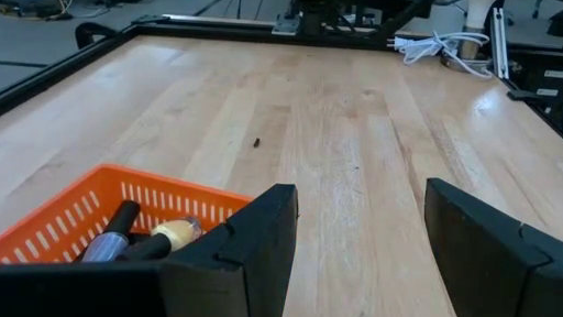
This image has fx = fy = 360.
To line the gripper up with the basket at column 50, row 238, it needs to move 19.6 centimeters to the left.
To be aimed dead at the basket, I should move in my camera view down.
